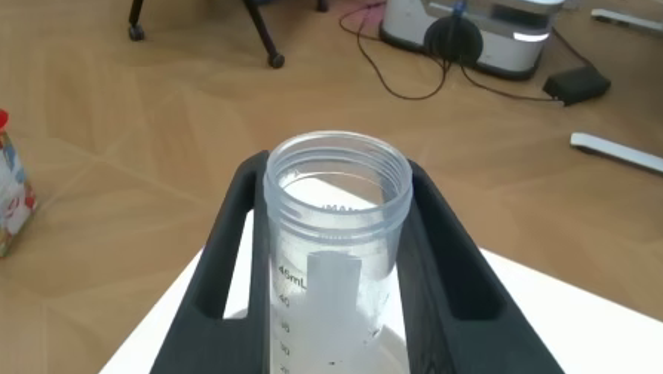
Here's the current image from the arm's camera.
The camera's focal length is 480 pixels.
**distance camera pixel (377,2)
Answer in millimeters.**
2066mm

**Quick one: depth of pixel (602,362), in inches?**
10in

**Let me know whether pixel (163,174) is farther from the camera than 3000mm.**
No

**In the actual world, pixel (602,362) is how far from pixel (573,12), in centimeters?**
228cm

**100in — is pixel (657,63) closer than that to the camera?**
Yes

